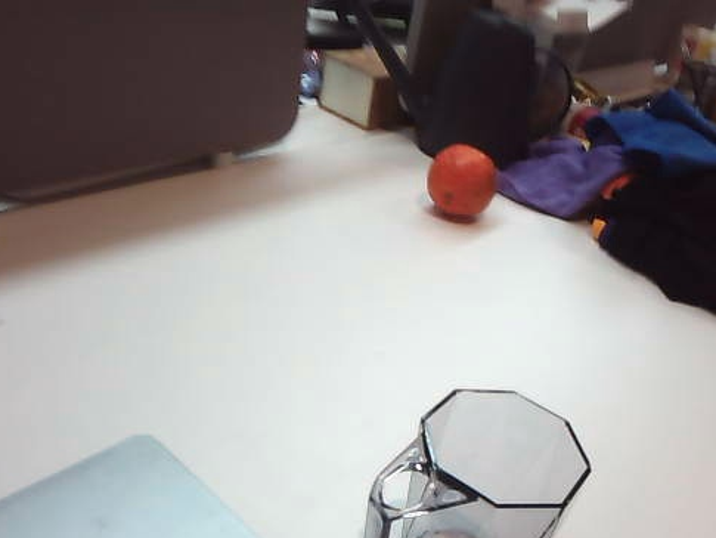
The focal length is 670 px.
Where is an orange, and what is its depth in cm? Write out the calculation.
Position in the image: (462, 181)
Edge pixels: (443, 217), (477, 150)
Size in pixels = √((477 - 443)² + (217 - 150)²) = 75 px
Real size ≈ 8.3 cm
Distance from the camera = focal length × real size / size in pixels = 670 × 8.3 / 75 = 74.1 cm
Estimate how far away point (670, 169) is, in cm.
70.9
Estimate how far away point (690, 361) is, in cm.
59.2
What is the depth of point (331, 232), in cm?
67.2
